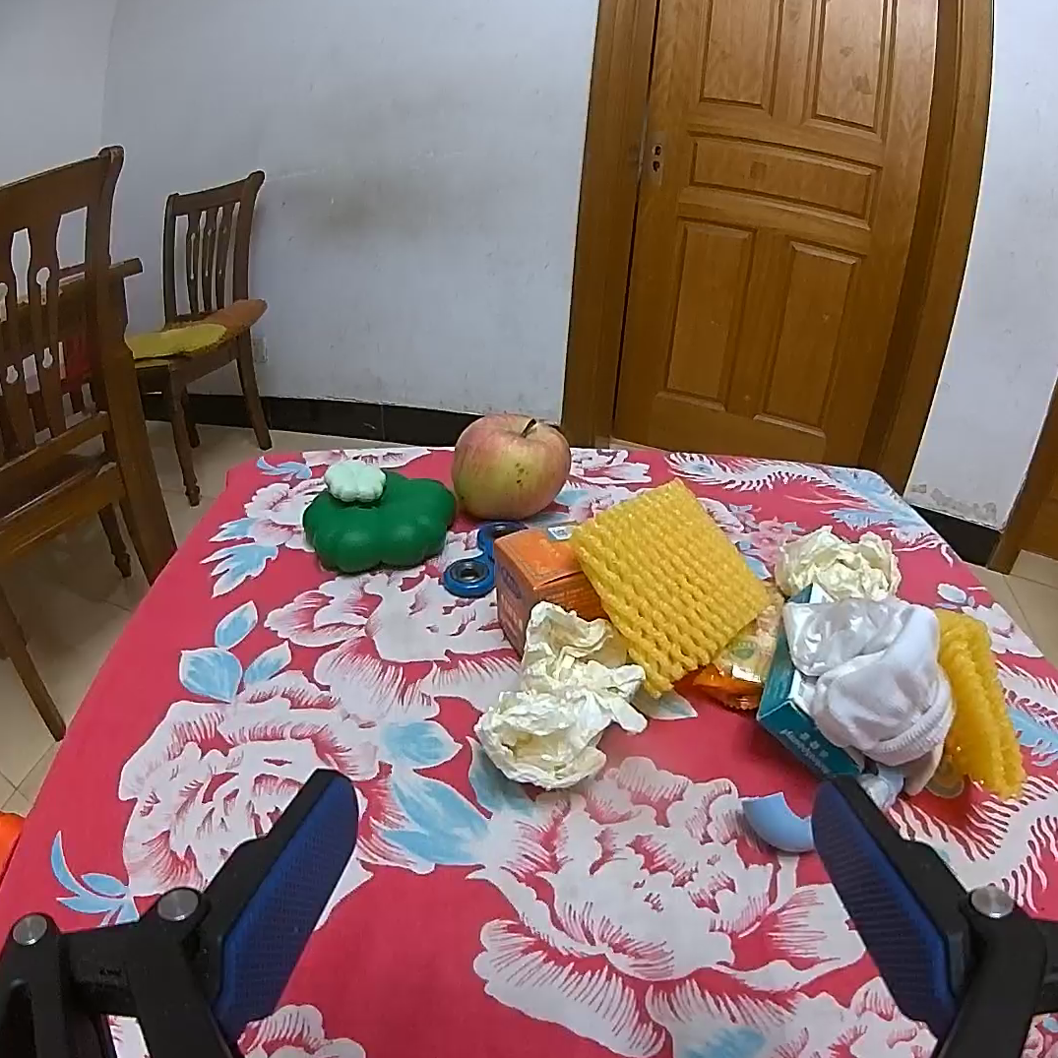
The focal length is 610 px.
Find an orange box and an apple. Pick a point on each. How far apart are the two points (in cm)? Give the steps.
Orange box: pixel (537, 565), depth ≈ 25.8 cm
Apple: pixel (510, 463), depth ≈ 34.5 cm
Difference in the image plane ≈ 7.1 cm
Depth difference = 34.5 - 25.8 = 8.7 cm
Straight-line distance = √(difference in the image plane² + depth difference²) = √(7.1² + 8.7²) = 11.2 cm
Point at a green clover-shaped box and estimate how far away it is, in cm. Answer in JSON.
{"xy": [401, 529], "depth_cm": 33.0}
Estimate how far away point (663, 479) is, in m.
0.456
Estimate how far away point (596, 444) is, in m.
1.787
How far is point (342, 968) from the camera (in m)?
0.160
